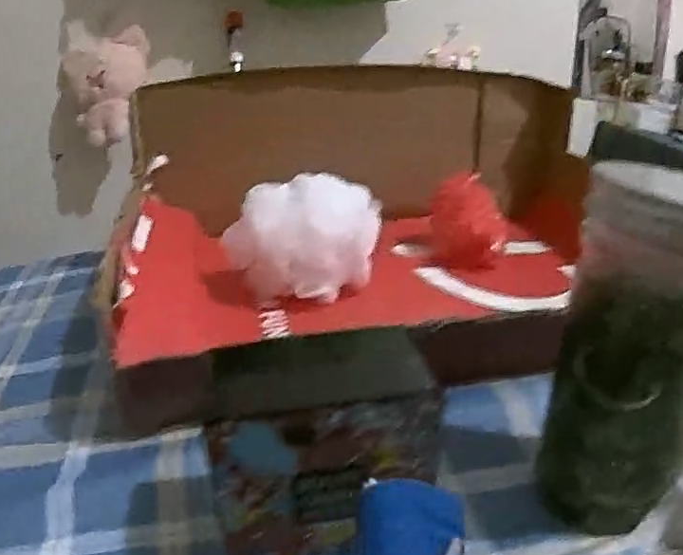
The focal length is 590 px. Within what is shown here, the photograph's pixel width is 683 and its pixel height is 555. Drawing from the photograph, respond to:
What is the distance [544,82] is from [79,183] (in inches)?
43.24

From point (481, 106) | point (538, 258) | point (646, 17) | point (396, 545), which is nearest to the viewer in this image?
point (396, 545)

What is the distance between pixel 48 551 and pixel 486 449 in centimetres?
18.2

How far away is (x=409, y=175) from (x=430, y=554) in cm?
42.7

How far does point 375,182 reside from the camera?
0.502m

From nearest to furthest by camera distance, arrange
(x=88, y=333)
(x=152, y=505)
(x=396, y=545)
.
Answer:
(x=396, y=545), (x=152, y=505), (x=88, y=333)

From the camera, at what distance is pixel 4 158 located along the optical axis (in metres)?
1.193

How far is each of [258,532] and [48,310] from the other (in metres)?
0.291

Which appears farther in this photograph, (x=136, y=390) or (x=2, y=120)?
(x=2, y=120)

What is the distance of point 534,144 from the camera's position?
1.696 feet

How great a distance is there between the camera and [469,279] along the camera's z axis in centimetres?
39.6

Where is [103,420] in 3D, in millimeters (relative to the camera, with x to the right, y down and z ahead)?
(-114, 61, 256)

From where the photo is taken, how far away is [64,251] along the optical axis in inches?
51.46

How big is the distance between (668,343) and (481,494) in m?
0.095

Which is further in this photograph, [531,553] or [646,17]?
[646,17]

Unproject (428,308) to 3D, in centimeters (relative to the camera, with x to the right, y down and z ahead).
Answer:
(5.2, 1.8, 34.8)

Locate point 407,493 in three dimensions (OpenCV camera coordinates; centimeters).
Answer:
(1.5, 4.9, 12.4)

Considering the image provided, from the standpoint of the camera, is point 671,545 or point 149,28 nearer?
point 671,545

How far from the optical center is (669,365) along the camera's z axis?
157mm

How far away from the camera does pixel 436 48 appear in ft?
4.279

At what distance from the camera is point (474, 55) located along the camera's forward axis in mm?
1294

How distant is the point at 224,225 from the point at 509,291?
239 mm

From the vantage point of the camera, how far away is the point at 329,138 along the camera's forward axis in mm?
479
